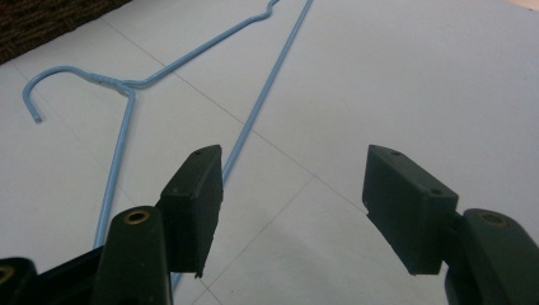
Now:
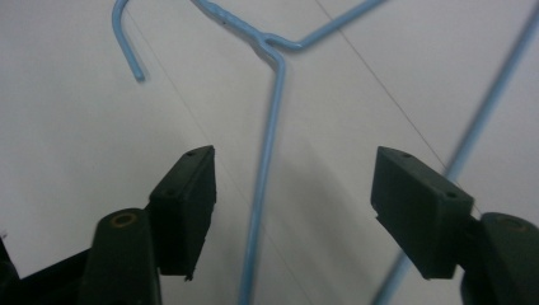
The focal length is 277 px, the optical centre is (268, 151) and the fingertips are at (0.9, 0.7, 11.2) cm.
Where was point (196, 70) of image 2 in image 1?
[78, 109]
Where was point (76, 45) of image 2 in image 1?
out of view
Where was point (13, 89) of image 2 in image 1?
out of view
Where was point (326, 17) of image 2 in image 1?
[161, 65]
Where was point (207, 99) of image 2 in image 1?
[85, 123]
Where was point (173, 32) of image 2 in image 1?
[65, 93]
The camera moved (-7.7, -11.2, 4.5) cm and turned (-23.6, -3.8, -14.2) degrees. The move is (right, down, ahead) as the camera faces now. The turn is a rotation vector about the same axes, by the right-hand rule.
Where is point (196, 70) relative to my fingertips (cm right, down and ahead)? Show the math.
In image 1: (78, 109)
Lens distortion: small
With the camera's turn undone = (78, 109) rotated by (23.6, 3.8, 14.2) degrees = (102, -72)
Disparity in y = -72 - 70 = -142 px
Pixels from centre = -72 - 151 = -223 px
Depth = (focal length * move down - pixels from centre * move ahead) / disparity = (277 * (-11.2) - (-223) * 4.5) / (-142) = (-3102.4 - (-1003.5)) / (-142) = -2098.9 / (-142) = 14.8 cm
Right of the camera = (x - centre x) * depth / focal length = (196 - 268) * 14.8 / 277 = -3.8 cm
Down from the camera = (y - centre y) * depth / focal length = (70 - 151) * 14.8 / 277 = -4.3 cm
From the fingertips = (right, down, depth) - fingertips = (-3.8, -4.3, 14.8) - (0.9, 0.7, 11.2) = (-4.7, -5.0, 3.6) cm
Between the fingers? no
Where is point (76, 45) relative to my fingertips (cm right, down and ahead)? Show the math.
In image 1: out of view, so can't triangulate
Depth ~ 14.7 cm
Right of the camera = (x - centre x) * depth / focal length = (76 - 268) * 14.7 / 277 = -10.2 cm
Down from the camera = (y - centre y) * depth / focal length = (45 - 151) * 14.7 / 277 = -5.6 cm
From the fingertips = (right, down, depth) - fingertips = (-10.2, -5.6, 14.7) - (0.9, 0.7, 11.2) = (-11.1, -6.3, 3.5) cm
Between the fingers? no
